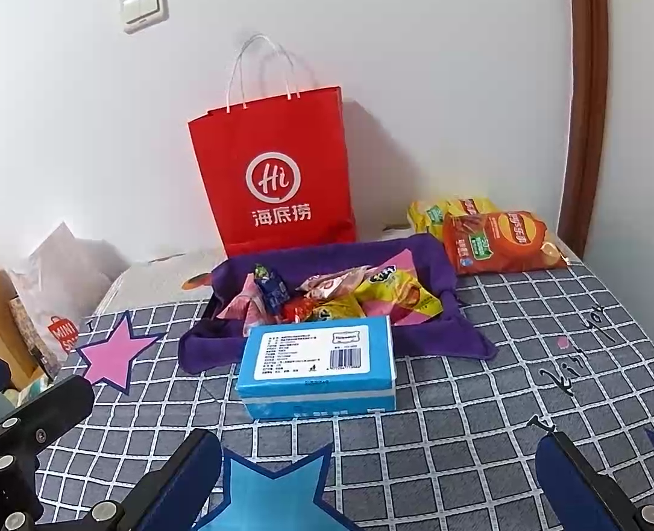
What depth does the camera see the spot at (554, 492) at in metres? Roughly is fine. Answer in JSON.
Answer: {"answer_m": 0.08}
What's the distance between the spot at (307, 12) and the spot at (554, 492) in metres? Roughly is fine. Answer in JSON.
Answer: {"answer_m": 0.68}
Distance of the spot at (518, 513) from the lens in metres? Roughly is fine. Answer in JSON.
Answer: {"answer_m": 0.22}
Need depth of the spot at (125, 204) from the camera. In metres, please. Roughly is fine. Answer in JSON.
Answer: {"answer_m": 0.69}
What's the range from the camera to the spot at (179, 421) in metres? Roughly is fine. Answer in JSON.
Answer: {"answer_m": 0.38}
